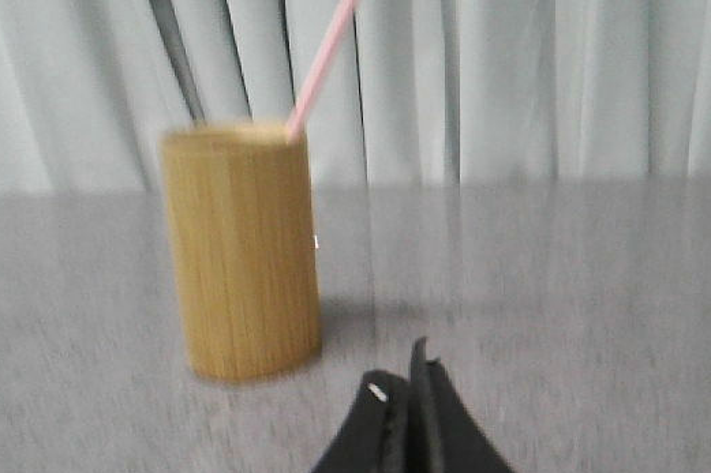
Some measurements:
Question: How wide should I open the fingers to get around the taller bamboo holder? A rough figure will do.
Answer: 75 mm

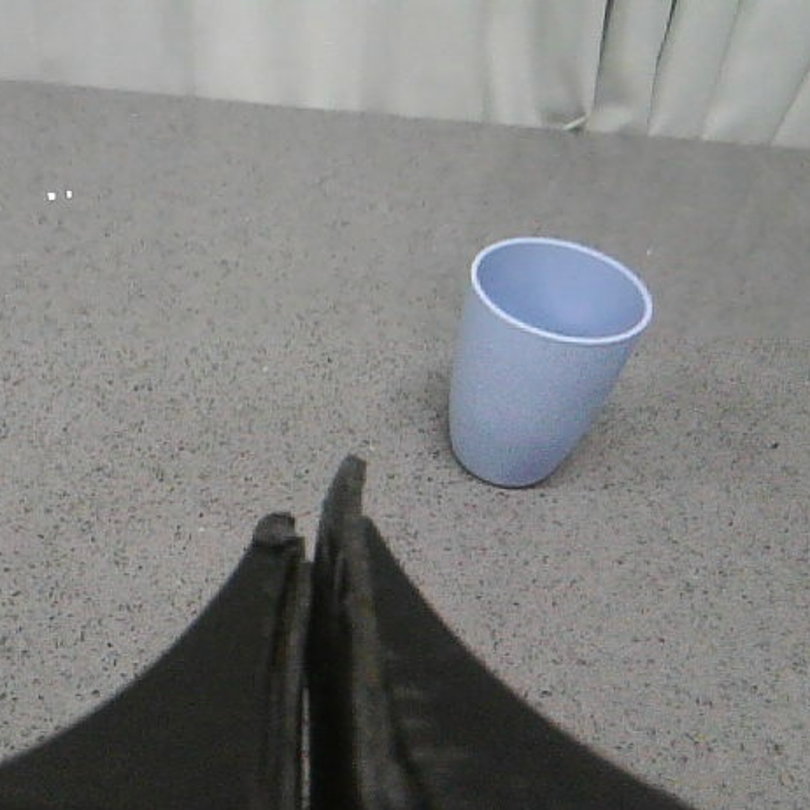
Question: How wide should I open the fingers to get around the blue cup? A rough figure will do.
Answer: 69 mm

